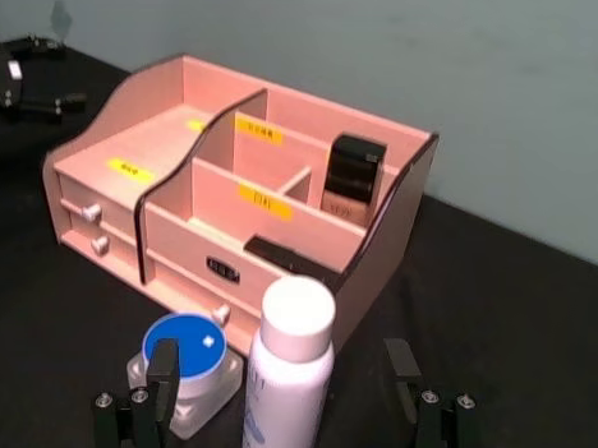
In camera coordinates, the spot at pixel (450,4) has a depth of 19.7 inches.
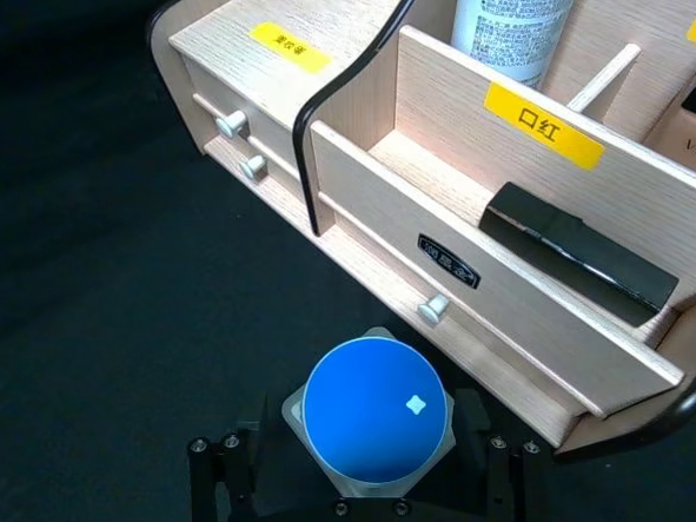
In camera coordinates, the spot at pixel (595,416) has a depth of 7.5 inches.
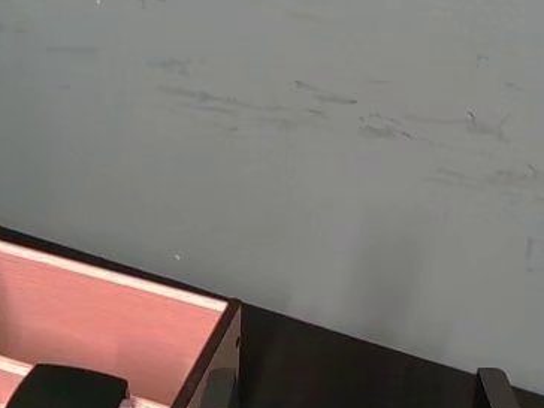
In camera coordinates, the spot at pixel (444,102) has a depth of 13.3 inches.
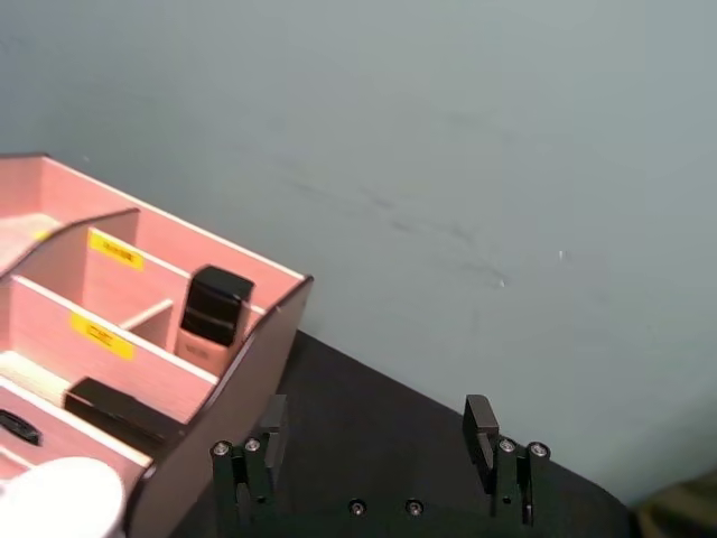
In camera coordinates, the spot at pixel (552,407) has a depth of 18.8 inches.
